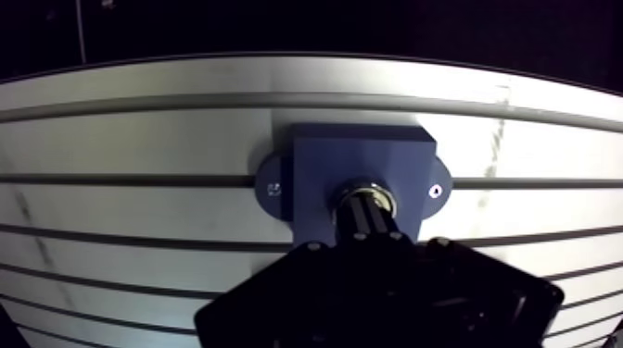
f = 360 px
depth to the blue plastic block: 17.9 centimetres
